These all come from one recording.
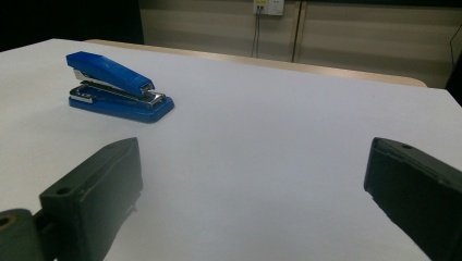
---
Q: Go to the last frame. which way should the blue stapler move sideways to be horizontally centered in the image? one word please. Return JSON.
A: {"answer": "right"}
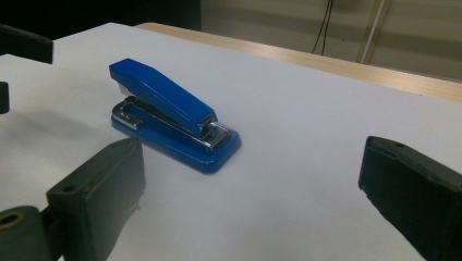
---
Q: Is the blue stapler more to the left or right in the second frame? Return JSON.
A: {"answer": "left"}
